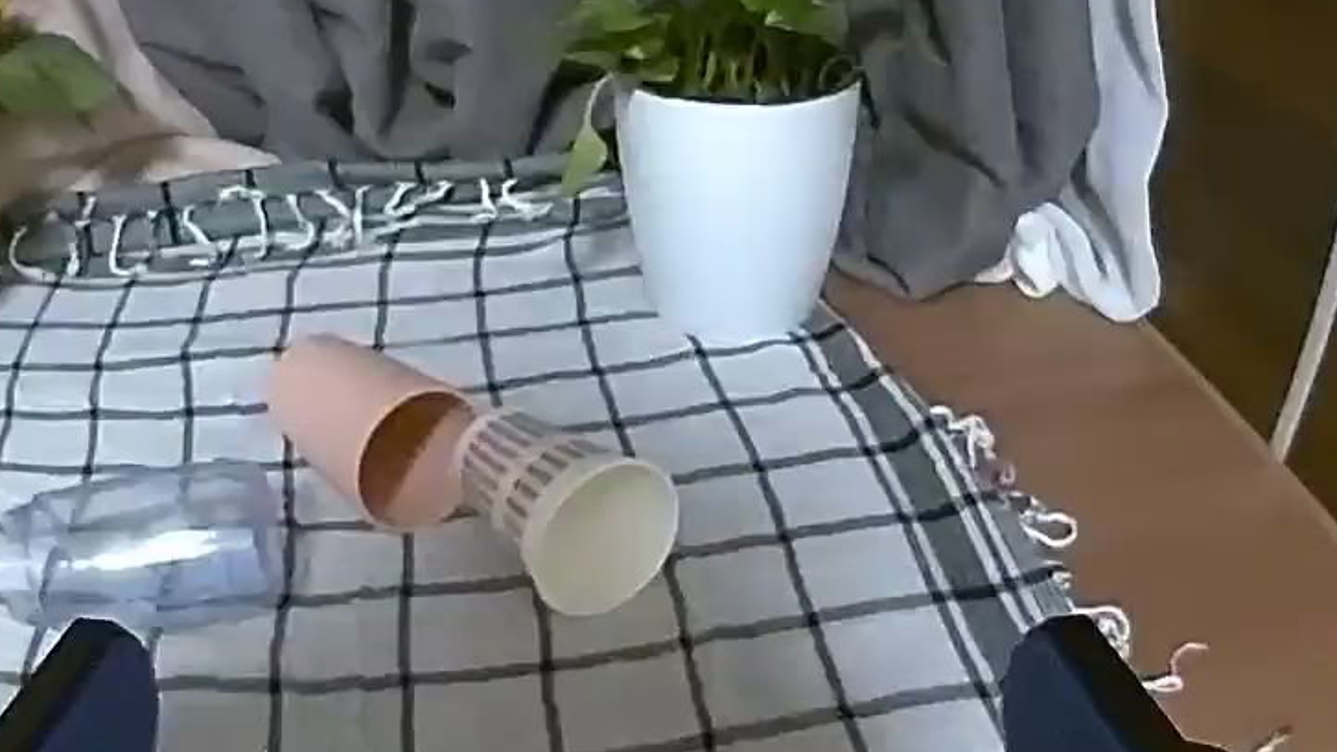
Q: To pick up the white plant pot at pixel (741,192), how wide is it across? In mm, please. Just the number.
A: 118
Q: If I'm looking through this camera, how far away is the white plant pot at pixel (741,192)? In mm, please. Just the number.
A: 600
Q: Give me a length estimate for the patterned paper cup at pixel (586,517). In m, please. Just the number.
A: 0.099
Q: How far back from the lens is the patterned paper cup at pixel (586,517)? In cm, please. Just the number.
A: 46.5
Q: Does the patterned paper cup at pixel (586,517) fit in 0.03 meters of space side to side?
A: No
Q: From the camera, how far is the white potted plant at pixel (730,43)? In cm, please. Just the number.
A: 60.1
